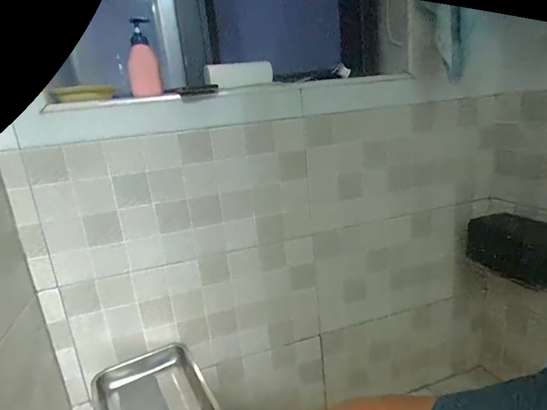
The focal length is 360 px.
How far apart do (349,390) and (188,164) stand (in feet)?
2.557

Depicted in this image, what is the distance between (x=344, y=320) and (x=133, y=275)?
612 mm

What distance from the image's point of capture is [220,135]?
0.835 meters

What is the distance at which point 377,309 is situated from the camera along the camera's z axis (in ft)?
3.499

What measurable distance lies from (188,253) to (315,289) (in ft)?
1.294

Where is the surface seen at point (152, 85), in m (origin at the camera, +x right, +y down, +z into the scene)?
(-0.295, -0.292, 0.878)

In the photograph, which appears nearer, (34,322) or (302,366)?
(34,322)

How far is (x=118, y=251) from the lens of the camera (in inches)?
32.42

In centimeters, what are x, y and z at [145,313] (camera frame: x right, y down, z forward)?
(-30.8, 26.1, 86.9)

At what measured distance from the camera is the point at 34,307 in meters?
0.790

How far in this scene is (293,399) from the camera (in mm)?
1029

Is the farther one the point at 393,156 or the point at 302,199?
the point at 302,199

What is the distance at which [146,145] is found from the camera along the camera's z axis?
77.3 cm

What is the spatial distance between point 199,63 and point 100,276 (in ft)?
1.868

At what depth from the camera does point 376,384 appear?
103.0 cm

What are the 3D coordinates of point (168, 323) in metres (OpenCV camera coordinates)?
(-0.258, 0.293, 0.891)

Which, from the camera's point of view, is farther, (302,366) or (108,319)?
(302,366)

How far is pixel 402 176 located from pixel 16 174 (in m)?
0.928

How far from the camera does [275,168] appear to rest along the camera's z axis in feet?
3.140

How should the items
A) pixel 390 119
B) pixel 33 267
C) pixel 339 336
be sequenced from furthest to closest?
pixel 339 336, pixel 390 119, pixel 33 267

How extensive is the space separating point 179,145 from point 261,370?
64.8 cm

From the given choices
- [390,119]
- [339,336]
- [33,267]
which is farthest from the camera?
[339,336]

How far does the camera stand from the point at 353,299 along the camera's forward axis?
3.458ft
